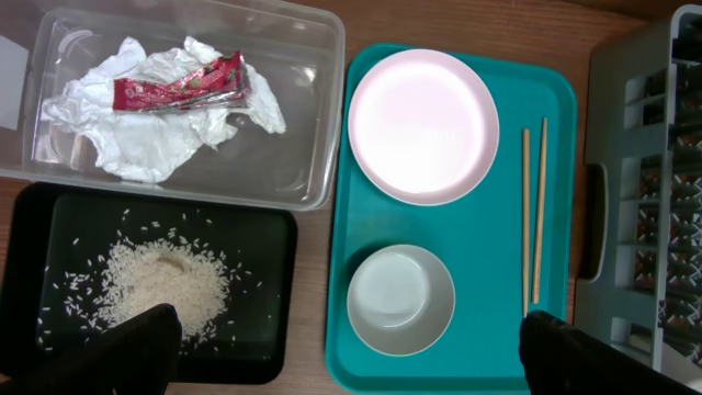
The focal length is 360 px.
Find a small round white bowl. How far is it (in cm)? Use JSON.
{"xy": [400, 301], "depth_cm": 43.1}
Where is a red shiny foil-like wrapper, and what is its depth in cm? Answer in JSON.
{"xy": [215, 87], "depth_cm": 36.2}
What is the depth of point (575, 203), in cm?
47.5
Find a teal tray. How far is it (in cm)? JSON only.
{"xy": [468, 229], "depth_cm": 44.9}
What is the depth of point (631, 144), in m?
0.415
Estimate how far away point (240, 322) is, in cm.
40.2
